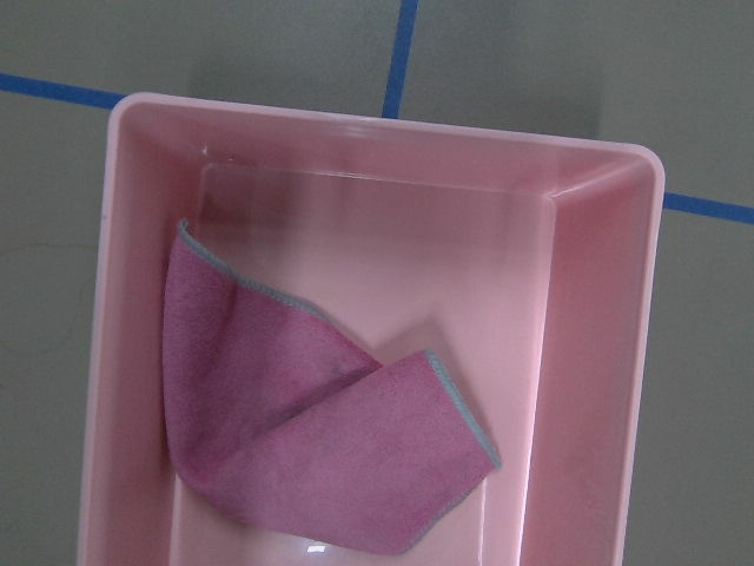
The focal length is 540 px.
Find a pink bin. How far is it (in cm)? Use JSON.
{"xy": [377, 129], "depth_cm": 24.0}
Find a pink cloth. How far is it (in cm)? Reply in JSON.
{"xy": [317, 448], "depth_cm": 31.2}
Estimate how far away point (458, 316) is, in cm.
34.2
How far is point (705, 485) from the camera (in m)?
0.36
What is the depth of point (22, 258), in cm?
33.6
